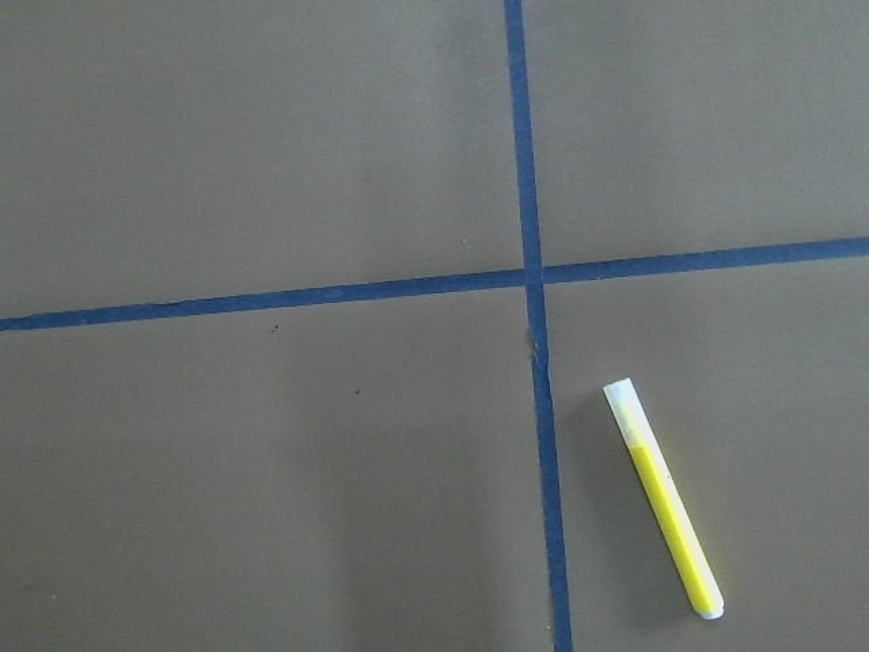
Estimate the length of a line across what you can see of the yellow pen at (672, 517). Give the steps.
Real span ≈ 13.4 cm
Endpoints: (617, 382), (714, 618)
Apparent span = sqrt((714 - 617)^2 + (618 - 382)^2) = 255 px
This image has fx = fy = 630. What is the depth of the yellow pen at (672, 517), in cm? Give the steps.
Depth = focal length * real span / apparent span = 630 * 13.4 / 255 = 33.1 cm
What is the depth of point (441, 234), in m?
0.374
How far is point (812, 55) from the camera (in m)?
0.350
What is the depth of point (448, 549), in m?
0.363
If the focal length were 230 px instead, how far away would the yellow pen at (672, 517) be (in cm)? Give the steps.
Depth = focal length * real span / apparent span = 230 * 13.4 / 255 = 12.1 cm
